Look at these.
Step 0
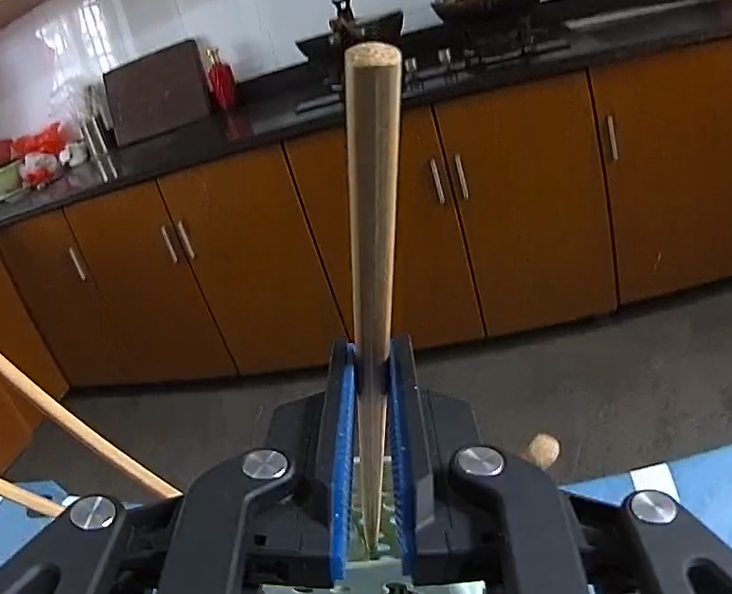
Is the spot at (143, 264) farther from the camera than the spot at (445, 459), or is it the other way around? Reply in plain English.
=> It's the spot at (143, 264).
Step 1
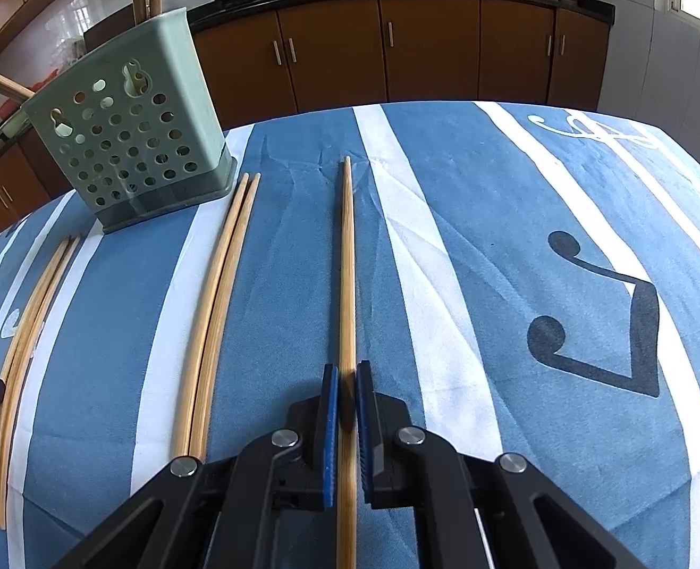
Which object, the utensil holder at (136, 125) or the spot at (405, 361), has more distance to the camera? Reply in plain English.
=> The utensil holder at (136, 125), by depth.
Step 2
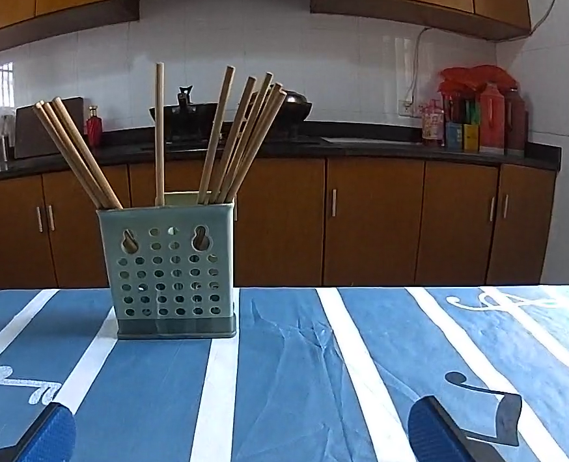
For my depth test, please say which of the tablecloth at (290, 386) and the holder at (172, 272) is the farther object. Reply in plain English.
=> I'd go with the holder.
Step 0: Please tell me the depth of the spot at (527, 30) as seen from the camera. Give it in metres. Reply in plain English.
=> Estimated at 1.4 meters.
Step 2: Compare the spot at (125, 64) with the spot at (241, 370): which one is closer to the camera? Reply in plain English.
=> The spot at (241, 370), I think.
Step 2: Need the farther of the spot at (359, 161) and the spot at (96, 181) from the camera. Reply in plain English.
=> The spot at (359, 161) is more distant.
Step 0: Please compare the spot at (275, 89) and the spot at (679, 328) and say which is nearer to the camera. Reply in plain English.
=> The spot at (679, 328), by the look of it.
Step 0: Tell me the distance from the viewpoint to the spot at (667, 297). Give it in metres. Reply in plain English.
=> Depth: 1.5 meters.
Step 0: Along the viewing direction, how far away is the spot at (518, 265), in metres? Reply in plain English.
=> 1.5 meters or so.
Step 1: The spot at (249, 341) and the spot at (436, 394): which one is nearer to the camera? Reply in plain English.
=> The spot at (436, 394), it seems.
